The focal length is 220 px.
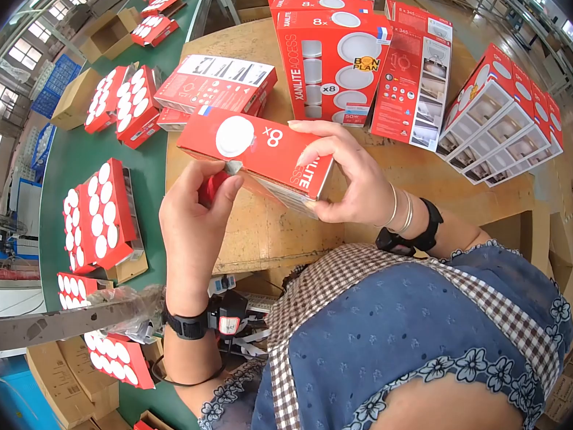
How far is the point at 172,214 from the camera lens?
18.2cm

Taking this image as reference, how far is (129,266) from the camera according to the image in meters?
0.60

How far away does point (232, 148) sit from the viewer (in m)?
0.23

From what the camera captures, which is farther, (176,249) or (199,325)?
(199,325)

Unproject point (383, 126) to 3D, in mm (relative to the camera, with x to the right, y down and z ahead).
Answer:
(231, -210, 465)

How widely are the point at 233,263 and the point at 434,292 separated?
0.46 meters

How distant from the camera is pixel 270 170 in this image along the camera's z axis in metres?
0.22

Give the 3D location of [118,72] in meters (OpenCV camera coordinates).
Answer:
(-0.794, -0.670, 0.665)

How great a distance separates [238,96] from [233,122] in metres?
0.29

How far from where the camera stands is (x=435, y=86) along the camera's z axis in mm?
390

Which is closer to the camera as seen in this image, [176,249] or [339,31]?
[176,249]

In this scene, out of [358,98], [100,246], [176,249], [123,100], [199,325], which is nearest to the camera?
[176,249]

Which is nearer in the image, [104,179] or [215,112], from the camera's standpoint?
[215,112]

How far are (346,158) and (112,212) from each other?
670 mm

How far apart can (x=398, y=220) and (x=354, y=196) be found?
7.2 centimetres

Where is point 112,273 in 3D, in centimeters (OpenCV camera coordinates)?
(-62.4, 20.8, 60.0)

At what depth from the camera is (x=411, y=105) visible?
0.43 metres

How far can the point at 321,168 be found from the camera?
0.21 meters

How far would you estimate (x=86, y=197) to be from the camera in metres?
0.56

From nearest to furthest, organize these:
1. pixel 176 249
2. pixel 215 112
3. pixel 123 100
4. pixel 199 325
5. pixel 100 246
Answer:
pixel 176 249, pixel 199 325, pixel 215 112, pixel 100 246, pixel 123 100

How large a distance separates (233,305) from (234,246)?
1.014 feet

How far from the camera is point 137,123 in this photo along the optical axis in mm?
574

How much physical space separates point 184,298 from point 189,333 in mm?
52
